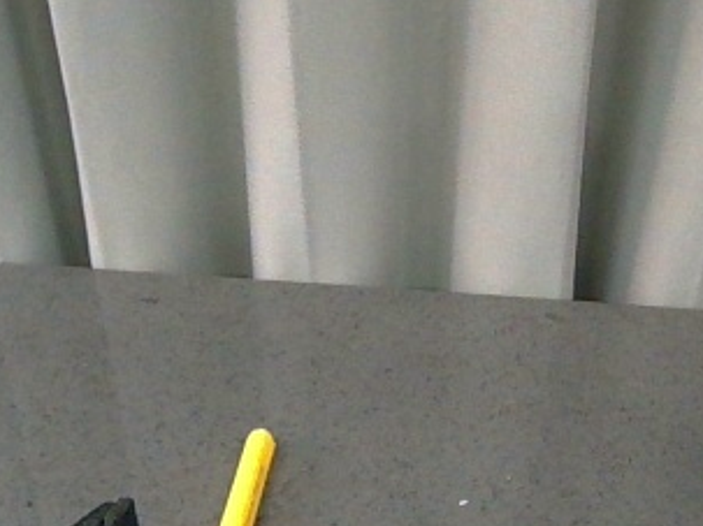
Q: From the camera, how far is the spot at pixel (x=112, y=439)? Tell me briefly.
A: 52 centimetres or so.
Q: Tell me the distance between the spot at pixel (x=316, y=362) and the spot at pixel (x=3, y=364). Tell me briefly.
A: About 20 centimetres, straight-line.
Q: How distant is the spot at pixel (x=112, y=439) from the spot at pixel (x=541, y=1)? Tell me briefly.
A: Straight line: 36 centimetres.
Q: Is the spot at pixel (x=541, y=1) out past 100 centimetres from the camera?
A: no
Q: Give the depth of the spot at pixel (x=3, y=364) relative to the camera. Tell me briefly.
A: Looks like 59 centimetres.
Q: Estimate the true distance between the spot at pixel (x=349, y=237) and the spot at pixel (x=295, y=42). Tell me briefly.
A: My estimate is 15 centimetres.
